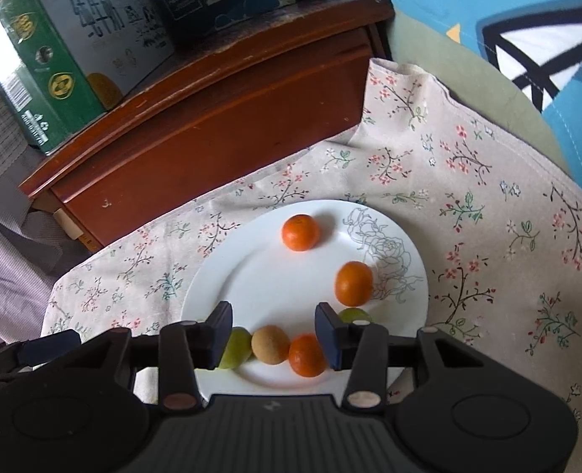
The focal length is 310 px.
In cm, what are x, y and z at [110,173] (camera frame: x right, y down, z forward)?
(-21.7, -7.6, 32.9)

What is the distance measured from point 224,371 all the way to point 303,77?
0.957ft

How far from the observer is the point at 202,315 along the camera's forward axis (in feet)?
0.861

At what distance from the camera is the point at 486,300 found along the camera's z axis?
0.636 ft

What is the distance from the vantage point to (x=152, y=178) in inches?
13.81

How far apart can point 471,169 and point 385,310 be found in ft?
0.454

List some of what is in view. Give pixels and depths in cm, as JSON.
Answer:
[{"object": "green fruit", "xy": [236, 348], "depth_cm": 21.2}]

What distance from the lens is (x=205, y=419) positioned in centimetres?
5.0

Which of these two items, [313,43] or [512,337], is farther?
[313,43]

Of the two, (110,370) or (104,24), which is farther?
(104,24)

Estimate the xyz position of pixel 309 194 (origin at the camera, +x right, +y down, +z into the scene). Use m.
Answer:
(0.020, -0.045, 0.336)

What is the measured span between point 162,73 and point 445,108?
11.48 inches

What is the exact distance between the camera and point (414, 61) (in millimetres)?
265

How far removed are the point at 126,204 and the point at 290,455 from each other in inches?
15.56

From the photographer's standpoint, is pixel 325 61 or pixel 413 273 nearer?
pixel 413 273

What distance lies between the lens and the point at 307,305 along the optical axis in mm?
245

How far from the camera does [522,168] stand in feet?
0.540

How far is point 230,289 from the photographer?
28.0 centimetres
